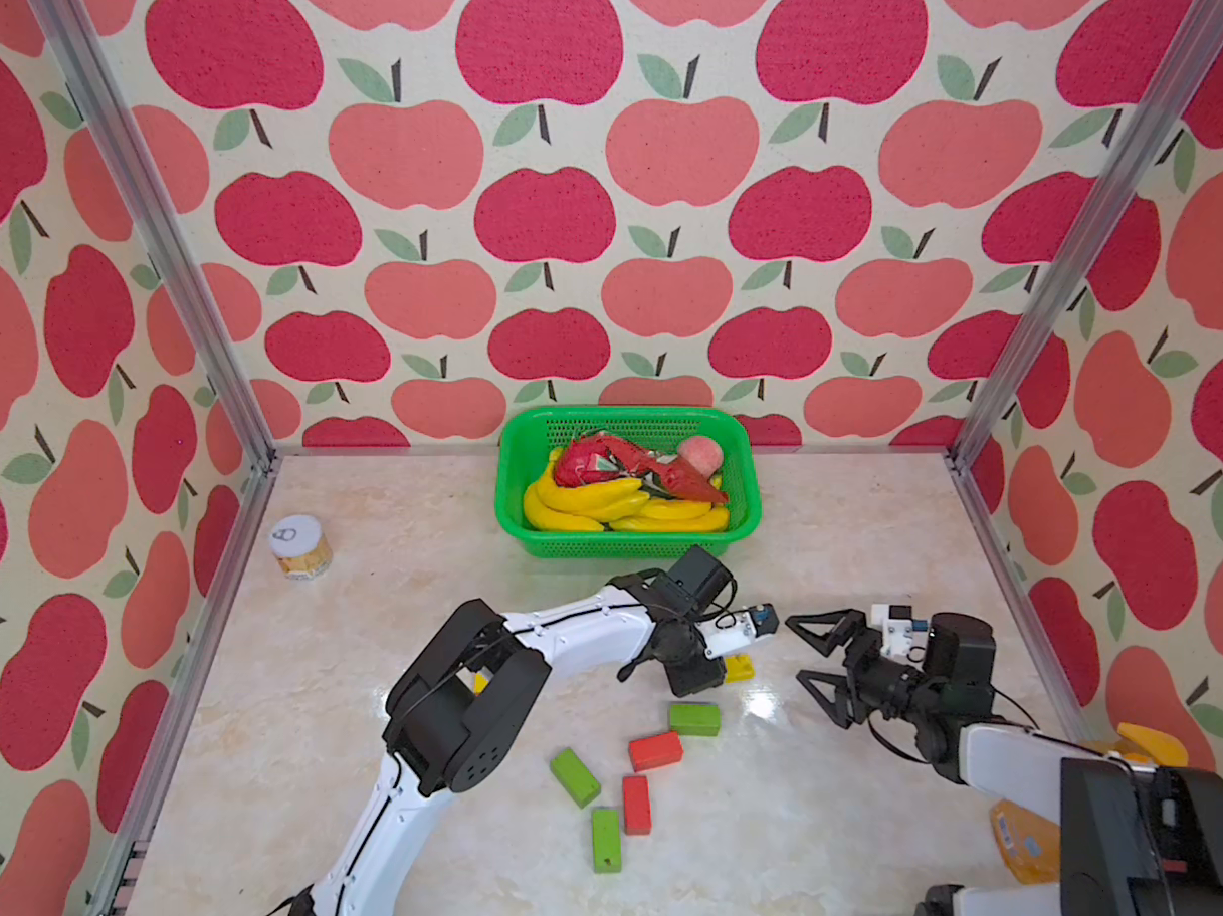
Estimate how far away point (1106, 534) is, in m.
0.944
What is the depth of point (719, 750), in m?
0.911
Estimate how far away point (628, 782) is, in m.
0.863
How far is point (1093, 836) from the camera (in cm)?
46.0
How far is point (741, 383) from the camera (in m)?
1.183
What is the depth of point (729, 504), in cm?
110.3
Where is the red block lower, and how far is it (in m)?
(636, 789), 0.863 m
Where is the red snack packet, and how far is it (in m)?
(586, 459), 1.106 m
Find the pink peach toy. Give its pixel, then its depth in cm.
(704, 452), 113.4 cm
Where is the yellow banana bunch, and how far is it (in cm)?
(625, 505), 104.7 cm
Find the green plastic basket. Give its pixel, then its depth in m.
(527, 435), 1.153 m
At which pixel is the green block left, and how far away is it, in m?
(570, 769), 0.878 m
